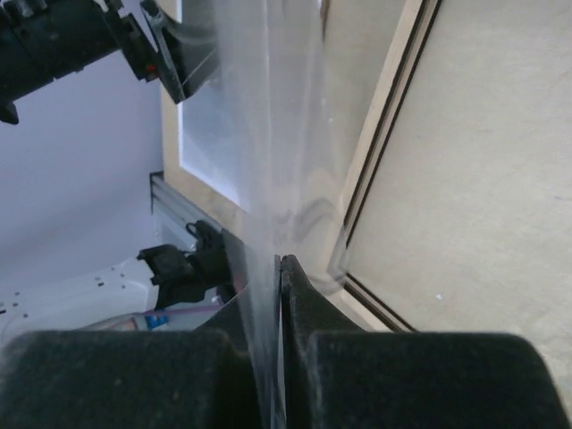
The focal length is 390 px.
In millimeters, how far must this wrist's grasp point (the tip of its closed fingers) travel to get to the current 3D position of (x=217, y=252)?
485

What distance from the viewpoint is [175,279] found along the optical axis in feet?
1.762

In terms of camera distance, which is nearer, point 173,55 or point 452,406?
point 452,406

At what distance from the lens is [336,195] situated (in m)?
0.437

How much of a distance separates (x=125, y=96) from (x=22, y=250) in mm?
341

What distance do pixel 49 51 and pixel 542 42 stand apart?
34.2cm

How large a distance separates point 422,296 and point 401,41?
239 millimetres

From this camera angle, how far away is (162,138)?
0.740 metres

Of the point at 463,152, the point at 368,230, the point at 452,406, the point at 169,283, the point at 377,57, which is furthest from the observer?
the point at 169,283

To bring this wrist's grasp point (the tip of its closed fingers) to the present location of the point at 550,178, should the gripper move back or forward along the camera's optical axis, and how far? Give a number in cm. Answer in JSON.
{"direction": "forward", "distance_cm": 13.0}

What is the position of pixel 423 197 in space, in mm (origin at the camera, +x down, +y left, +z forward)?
(-15, -127, 360)

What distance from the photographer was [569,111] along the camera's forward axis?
0.859 feet

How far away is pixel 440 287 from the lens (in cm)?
36.8

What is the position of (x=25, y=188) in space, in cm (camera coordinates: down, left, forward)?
(-4.5, 45.0, 66.2)

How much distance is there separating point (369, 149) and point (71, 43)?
269 mm

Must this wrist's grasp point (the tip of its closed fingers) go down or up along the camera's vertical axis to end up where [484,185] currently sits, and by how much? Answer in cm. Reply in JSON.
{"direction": "up", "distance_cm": 4.1}

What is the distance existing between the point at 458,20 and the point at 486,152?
0.104m

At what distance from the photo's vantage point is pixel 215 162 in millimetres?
614

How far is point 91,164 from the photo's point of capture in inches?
28.34

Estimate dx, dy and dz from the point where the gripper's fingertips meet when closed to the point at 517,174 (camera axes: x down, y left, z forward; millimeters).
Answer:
(-48, -179, 146)

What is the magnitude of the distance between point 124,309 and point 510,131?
1.552ft

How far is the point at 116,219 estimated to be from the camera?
0.802 metres

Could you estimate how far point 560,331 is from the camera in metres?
0.297

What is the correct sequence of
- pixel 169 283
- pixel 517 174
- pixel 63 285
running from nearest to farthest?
pixel 517 174, pixel 63 285, pixel 169 283

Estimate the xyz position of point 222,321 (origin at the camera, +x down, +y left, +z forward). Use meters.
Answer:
(0.023, 0.014, 0.082)

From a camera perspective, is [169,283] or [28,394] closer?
[28,394]
